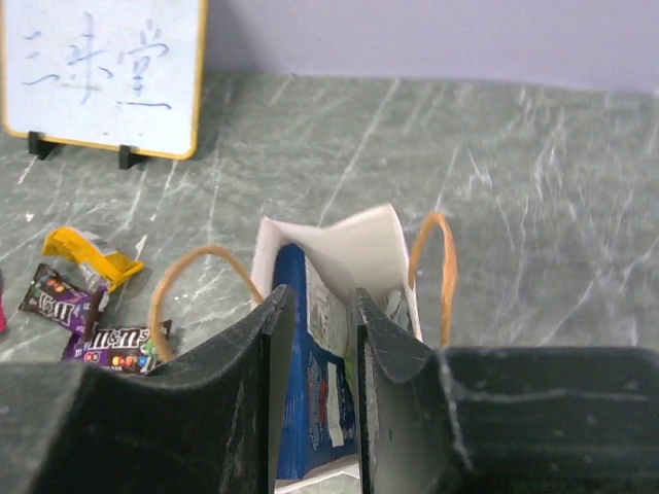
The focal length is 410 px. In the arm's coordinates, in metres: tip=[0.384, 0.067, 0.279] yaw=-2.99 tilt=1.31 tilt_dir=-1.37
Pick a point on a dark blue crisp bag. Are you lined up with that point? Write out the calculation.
Dark blue crisp bag: at (319, 355)
Going straight down, the gripper lands at: (374, 375)
Error right in the picture ≈ -0.027 m
Error up in the picture ≈ -0.003 m
Picture right, in the arm's axes = (cos(yaw), sin(yaw)) = (cos(-2.99), sin(-2.99)) = (-0.989, -0.151)
Picture up, in the arm's axes = (-sin(yaw), cos(yaw)) = (0.151, -0.989)
Move = error right × picture right + error up × picture up = -0.027 × (-0.989, -0.151) + (-0.003) × (0.151, -0.989) = (0.026, 0.007) m
Goal = tip + move = (0.384, 0.067) + (0.026, 0.007) = (0.410, 0.074) m
Distance to move = √(0.026² + 0.007²) = 0.027 m
Lined up (within 0.02 m)? 0.027 ≥ 0.02, so no
